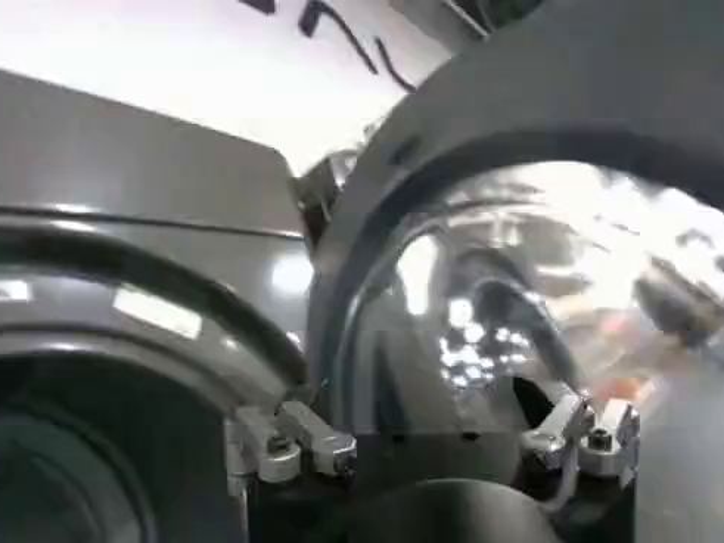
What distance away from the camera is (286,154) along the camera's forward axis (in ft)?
6.091

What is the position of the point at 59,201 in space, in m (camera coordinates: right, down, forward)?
(-0.245, -0.057, 0.415)

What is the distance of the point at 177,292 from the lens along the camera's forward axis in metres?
0.449

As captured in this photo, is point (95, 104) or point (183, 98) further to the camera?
point (183, 98)

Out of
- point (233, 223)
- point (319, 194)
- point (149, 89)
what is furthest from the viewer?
point (149, 89)

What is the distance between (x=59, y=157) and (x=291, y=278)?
237 millimetres

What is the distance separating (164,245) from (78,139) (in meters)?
0.119

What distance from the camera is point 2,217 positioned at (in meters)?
0.380

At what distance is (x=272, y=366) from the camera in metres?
0.478

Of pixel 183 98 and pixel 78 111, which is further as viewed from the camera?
pixel 183 98

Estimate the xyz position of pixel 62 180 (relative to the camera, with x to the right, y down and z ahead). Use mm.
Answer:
(-248, -76, 425)

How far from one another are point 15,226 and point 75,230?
0.127 ft

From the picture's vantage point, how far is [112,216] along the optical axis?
1.447 ft

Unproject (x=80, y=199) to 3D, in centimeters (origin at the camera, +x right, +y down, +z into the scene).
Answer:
(-23.6, -6.0, 42.8)

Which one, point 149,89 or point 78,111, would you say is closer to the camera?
point 78,111

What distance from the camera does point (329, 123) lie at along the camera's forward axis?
2.182m

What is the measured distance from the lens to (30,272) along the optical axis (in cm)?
38.0

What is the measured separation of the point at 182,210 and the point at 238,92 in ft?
5.006

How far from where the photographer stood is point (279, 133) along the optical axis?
189.5 cm

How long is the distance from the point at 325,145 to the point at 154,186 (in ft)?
5.385

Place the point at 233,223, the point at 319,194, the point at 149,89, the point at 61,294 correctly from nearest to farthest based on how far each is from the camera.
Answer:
the point at 61,294 → the point at 233,223 → the point at 319,194 → the point at 149,89

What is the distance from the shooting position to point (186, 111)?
1.627m

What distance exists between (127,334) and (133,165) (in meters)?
0.168
